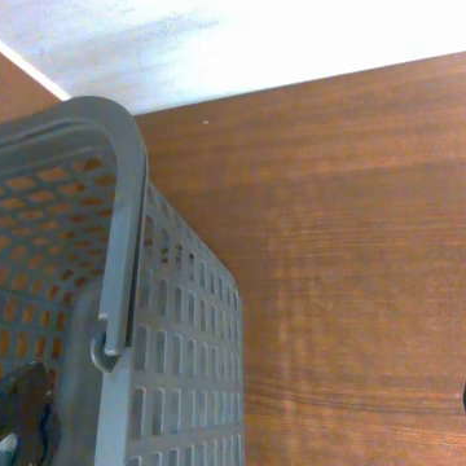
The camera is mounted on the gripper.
Depth-wise, along the approach, the grey plastic basket at (25,256) lies in front of the fingers by 12 inches.
To reach the grey plastic basket at (25,256), the hand has to go left.
